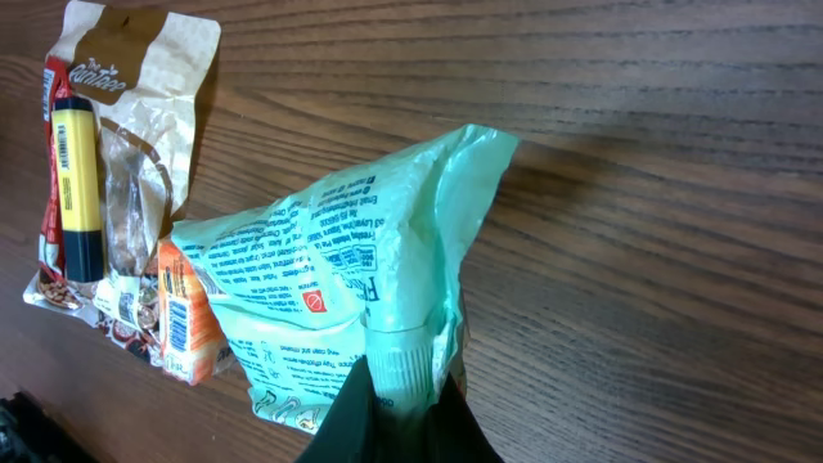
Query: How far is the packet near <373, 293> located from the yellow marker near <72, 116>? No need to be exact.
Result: I'd say 279 mm.
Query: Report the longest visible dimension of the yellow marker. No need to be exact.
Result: It's 115 mm long.
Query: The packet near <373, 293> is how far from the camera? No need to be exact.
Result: Close to 76 mm.
